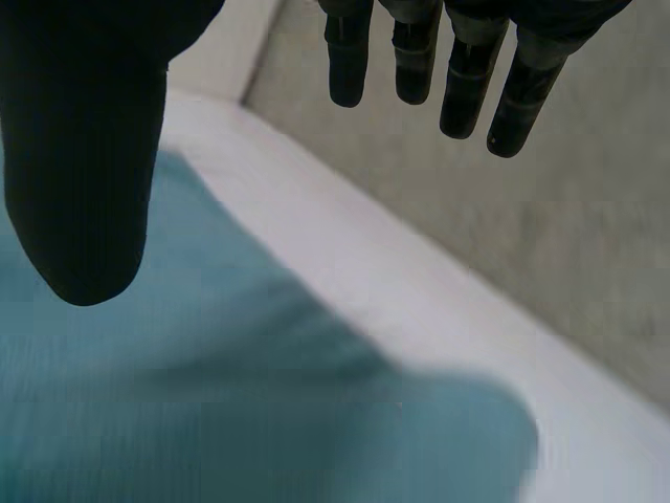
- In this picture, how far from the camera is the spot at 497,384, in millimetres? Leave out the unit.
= 388
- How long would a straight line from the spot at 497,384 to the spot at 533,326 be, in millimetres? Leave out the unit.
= 189
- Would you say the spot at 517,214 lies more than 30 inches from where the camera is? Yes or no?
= no
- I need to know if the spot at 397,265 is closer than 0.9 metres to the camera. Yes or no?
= yes
